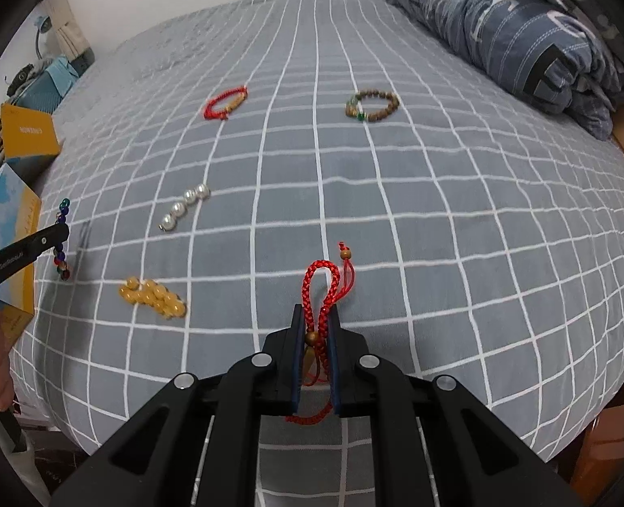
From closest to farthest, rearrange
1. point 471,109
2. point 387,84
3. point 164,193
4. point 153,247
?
point 153,247, point 164,193, point 471,109, point 387,84

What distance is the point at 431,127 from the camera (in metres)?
0.21

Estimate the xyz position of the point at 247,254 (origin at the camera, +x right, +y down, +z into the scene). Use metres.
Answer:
(-0.045, 0.001, 0.169)

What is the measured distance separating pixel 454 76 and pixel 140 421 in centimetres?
51.6

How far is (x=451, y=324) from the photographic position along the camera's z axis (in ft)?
0.46

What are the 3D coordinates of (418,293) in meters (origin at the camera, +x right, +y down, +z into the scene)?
(0.069, 0.026, 0.150)

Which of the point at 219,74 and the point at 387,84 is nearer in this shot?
the point at 387,84

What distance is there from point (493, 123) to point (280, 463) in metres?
0.38

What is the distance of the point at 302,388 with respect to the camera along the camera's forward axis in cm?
12.5

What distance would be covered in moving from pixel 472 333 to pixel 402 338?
5.2 centimetres

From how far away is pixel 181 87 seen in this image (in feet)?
1.04

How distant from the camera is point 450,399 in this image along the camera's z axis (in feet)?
0.17

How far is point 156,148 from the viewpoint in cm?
23.1

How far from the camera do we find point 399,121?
219 millimetres

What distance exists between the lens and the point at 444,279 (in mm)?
152

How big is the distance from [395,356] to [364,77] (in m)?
0.34

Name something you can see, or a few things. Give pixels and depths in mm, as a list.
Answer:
- checked grey bedsheet [432, 214]: 173 mm

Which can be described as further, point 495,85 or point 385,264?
point 495,85
